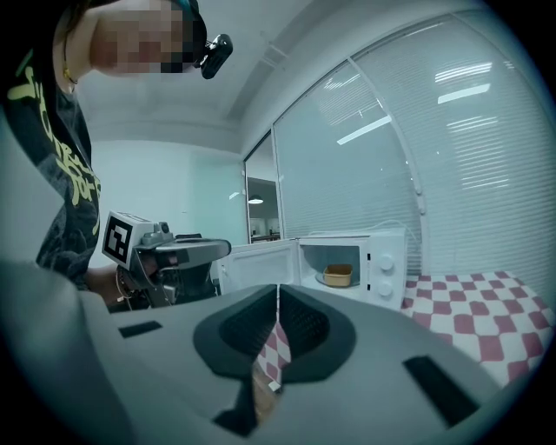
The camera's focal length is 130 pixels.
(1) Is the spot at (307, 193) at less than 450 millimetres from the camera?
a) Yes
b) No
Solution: b
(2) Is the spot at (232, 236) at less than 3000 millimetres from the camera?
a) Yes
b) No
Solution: a
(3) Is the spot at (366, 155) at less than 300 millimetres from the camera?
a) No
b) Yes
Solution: a
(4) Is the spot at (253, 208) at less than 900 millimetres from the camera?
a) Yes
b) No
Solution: b
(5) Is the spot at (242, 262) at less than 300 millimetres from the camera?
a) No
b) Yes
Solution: a
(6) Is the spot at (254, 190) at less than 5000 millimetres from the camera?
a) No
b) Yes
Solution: b
